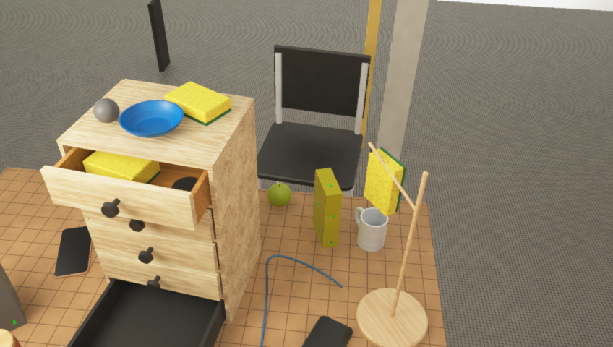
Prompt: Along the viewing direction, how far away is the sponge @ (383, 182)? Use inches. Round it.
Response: The sponge @ (383, 182) sits about 36 inches away.

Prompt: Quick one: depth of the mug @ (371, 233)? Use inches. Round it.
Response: 46 inches.

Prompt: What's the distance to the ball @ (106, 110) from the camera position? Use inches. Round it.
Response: The camera is 33 inches from the ball @ (106, 110).

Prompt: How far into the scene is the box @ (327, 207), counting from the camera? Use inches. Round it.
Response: About 44 inches.

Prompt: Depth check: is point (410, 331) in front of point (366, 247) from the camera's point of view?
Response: Yes

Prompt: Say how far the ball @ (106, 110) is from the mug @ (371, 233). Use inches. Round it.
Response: I'd say 25 inches.

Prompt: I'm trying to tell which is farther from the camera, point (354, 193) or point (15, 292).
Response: Point (354, 193).

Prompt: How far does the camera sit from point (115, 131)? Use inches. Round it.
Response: Looks like 33 inches.

